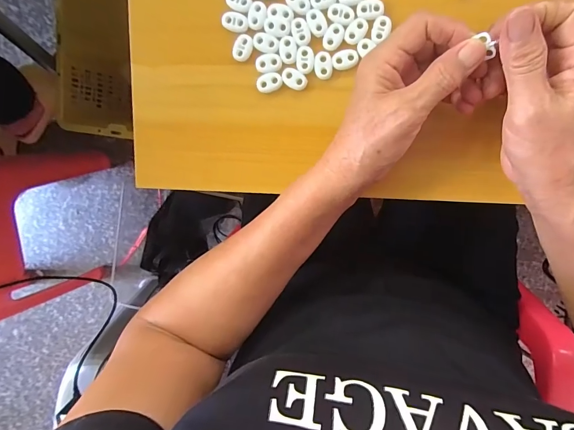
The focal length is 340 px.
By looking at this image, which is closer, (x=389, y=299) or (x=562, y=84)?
(x=562, y=84)

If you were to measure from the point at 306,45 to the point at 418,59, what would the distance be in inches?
3.74

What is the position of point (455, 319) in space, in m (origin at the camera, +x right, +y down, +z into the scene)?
(0.156, 0.095, 0.303)

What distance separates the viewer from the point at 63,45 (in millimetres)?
618

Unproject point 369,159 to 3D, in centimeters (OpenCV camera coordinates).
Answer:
(5.9, -4.0, 22.8)

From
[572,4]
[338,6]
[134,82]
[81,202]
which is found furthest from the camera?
[81,202]

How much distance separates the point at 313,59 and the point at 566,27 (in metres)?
0.177

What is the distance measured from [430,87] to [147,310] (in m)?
0.282

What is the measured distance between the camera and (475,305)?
0.355 meters

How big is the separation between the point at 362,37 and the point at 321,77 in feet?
0.154

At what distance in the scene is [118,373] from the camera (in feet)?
0.877

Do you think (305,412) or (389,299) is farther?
(389,299)

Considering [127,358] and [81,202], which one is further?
[81,202]

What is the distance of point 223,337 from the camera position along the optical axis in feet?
0.972

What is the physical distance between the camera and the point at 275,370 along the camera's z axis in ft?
0.632

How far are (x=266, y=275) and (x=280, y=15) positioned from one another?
8.52 inches

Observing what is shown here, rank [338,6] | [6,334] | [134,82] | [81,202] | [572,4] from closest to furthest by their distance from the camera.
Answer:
[572,4]
[338,6]
[134,82]
[81,202]
[6,334]

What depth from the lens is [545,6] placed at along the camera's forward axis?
0.177m

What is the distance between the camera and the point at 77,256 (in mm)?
968

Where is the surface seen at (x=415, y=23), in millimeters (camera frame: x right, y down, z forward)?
(83, -125, 199)

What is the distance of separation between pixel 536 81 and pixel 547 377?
1.115ft

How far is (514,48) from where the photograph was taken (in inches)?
7.17

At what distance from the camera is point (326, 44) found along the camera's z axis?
270 mm
